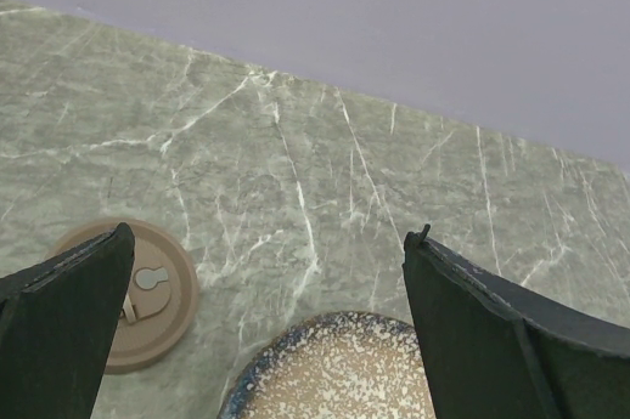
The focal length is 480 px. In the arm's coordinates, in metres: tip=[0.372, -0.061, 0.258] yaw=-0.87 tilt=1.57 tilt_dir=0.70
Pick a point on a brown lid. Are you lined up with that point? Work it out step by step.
Brown lid: at (161, 301)
Going straight down, the gripper lands at: (134, 417)
Offset right in the picture ≈ 0.001 m
Offset up in the picture ≈ 0.077 m
Picture right, in the arm's axes = (cos(yaw), sin(yaw)) = (cos(-0.87), sin(-0.87)) = (0.645, -0.764)
Picture up, in the arm's axes = (-sin(yaw), cos(yaw)) = (0.764, 0.645)
Move = offset right · picture right + offset up · picture up = 0.001 · (0.645, -0.764) + 0.077 · (0.764, 0.645) = (0.059, 0.049) m
Goal = tip + move = (0.372, -0.061) + (0.059, 0.049) = (0.431, -0.012) m
Length of the move = √(0.059² + 0.049²) = 0.077 m
Lined up (within 0.02 m)? 0.077 ≥ 0.02, so no
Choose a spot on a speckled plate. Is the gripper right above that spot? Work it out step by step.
Speckled plate: at (333, 398)
Going straight down, the gripper lands at: (134, 417)
Offset right in the picture ≈ 0.148 m
Offset up in the picture ≈ 0.027 m
Picture right, in the arm's axes = (cos(yaw), sin(yaw)) = (cos(-0.87), sin(-0.87)) = (0.645, -0.764)
Picture up, in the arm's axes = (-sin(yaw), cos(yaw)) = (0.764, 0.645)
Move = offset right · picture right + offset up · picture up = 0.148 · (0.645, -0.764) + 0.027 · (0.764, 0.645) = (0.116, -0.096) m
Goal = tip + move = (0.372, -0.061) + (0.116, -0.096) = (0.488, -0.157) m
Length of the move = √(0.116² + (-0.096)²) = 0.151 m
Lined up (within 0.02 m)? 0.151 ≥ 0.02, so no
